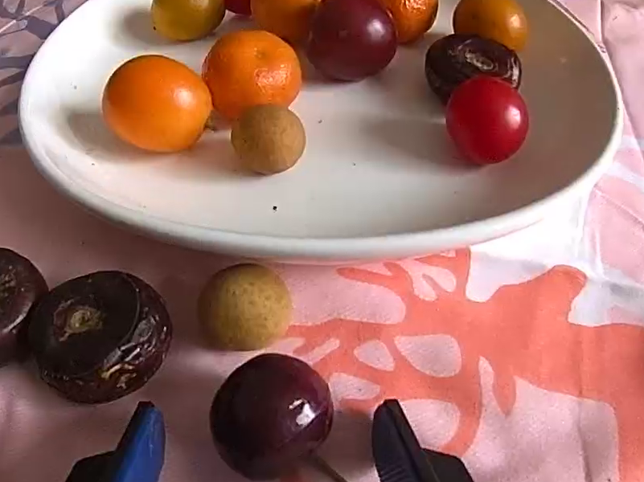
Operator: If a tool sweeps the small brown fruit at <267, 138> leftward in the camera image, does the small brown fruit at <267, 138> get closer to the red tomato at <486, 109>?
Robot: No
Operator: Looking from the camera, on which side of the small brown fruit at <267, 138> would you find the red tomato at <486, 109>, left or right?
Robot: Right
